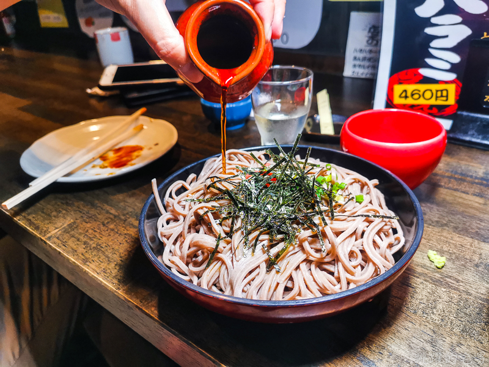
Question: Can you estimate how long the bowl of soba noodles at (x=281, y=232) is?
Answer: Approximately 21.3 cm

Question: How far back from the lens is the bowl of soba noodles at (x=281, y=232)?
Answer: Approximately 29.8 cm

